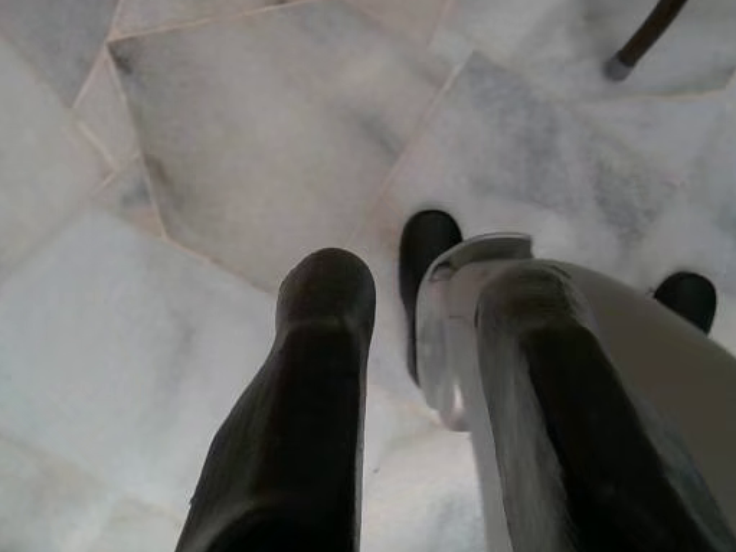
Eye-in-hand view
- If I'm looking through this camera, how far away is the spot at pixel (310, 179)?
- 633 millimeters
- How far does the spot at pixel (634, 222) lie from the point of view of this shot?
- 635 millimeters
- Estimate the true distance between the spot at pixel (455, 19) and the spot at pixel (310, 179).
- 227 millimeters
- Is the gap between the camera and the spot at pixel (484, 35) smaller than 430 millimeters? Reply YES or NO.
- NO
